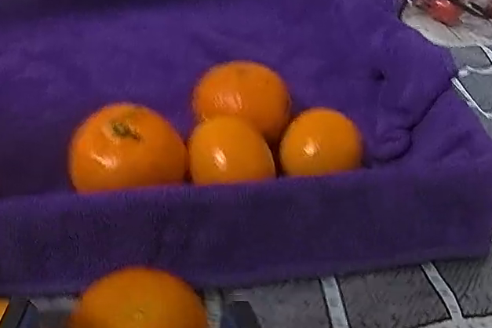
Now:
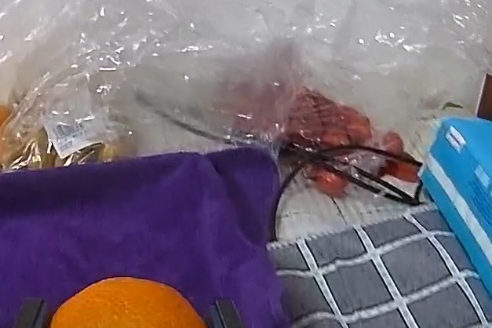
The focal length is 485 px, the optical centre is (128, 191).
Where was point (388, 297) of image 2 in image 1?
out of view
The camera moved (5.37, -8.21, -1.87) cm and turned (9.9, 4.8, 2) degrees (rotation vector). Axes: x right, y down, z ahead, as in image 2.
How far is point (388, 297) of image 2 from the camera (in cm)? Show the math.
In image 1: out of view, so can't triangulate
Depth by eye ≈ 25.1 cm
